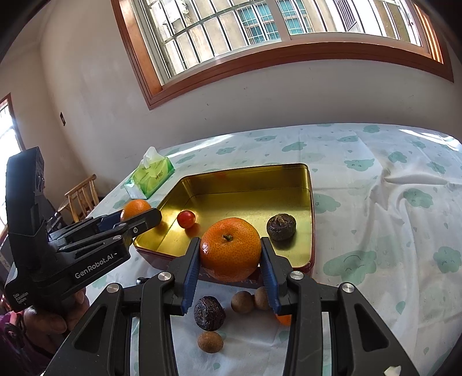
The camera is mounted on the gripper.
Prompt: Please state which is bigger in real life, the dark wrinkled fruit at column 209, row 312 or the green tissue pack.
Response: the green tissue pack

Prompt: So the gripper opens to 10 mm. Is the red tomato at column 186, row 218 too wide for it? Yes or no?
Response: yes

Prompt: Considering the location of the dark wrinkled fruit at column 209, row 312, what displacement along the camera's left/right, up/down and forward/back would the gold tin tray at column 254, row 195 need to reach it? I need it in mm.
Response: left by 62 mm, then down by 113 mm, then back by 168 mm

